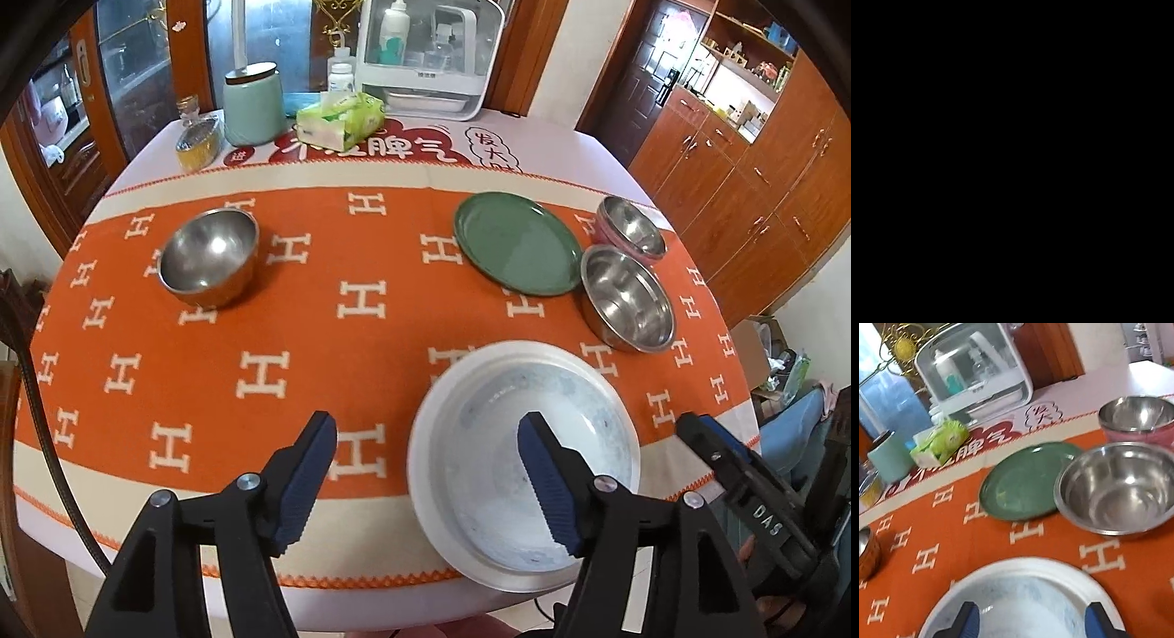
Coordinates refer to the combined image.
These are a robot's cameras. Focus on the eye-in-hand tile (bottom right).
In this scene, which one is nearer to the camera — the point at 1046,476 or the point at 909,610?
the point at 909,610

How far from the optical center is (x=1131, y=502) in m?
0.29

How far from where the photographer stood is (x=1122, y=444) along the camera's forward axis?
306mm

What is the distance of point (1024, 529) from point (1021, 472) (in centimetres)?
11.9

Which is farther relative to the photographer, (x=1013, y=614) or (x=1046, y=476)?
(x=1046, y=476)

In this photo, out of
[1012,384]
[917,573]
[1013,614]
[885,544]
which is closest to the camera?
[1013,614]

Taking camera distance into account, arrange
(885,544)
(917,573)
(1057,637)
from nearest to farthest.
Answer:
(1057,637), (917,573), (885,544)

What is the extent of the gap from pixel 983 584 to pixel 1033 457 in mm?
236

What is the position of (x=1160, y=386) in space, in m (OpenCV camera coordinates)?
(0.330, -0.245, 0.516)

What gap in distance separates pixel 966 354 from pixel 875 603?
24.77 inches

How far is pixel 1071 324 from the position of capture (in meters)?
0.67

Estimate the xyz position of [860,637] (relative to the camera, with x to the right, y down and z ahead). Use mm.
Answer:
(-258, 229, 293)

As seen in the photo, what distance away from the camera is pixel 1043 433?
1.690 feet

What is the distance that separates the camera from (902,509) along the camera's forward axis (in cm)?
53.4

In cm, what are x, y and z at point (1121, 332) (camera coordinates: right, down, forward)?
(32.0, -50.6, 68.4)

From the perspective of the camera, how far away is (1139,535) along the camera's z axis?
248 mm

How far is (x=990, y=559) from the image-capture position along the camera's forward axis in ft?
1.02

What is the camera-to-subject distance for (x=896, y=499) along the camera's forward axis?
1.942ft

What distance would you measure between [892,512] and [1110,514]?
1.582 feet

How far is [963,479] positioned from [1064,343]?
1.762 feet

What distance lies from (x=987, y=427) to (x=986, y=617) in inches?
20.73

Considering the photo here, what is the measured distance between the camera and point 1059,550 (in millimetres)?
280

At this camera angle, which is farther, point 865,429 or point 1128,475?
point 865,429
